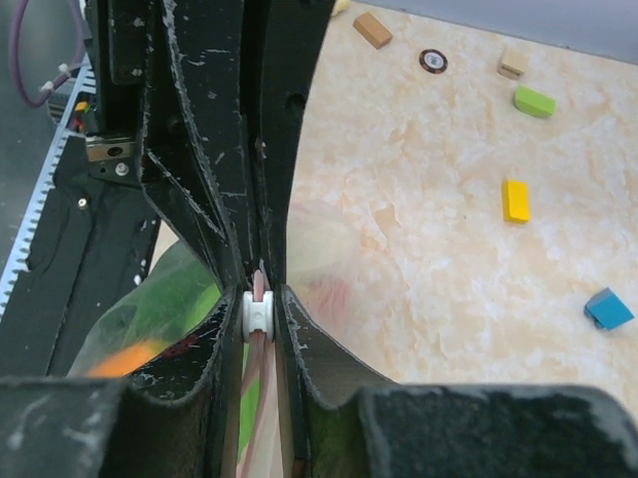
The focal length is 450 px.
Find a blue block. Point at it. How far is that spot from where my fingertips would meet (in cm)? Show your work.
Where the fingertips would meet: at (260, 295), depth ≈ 14.9 cm
Blue block: at (609, 314), depth ≈ 47.8 cm
Ahead = object depth - fingertip depth = 47.8 - 14.9 = 32.9 cm
Right of the fingertips ≈ 37.1 cm
Down from the fingertips ≈ 6.6 cm
Straight-line distance = √(ahead² + right² + down²) = √(32.9² + 37.1² + 6.6²) = 50.0 cm
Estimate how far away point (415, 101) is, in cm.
56.9
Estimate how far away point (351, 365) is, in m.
0.083
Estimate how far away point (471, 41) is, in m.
0.622
